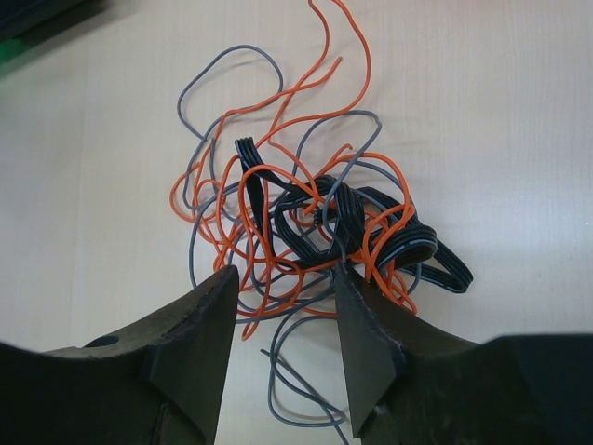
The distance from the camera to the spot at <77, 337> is 244 mm.
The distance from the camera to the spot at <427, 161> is 184 mm.
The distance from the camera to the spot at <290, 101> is 212 mm.
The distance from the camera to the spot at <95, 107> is 262 mm.
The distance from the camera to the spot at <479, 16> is 184 mm.
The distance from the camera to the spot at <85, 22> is 275 mm.
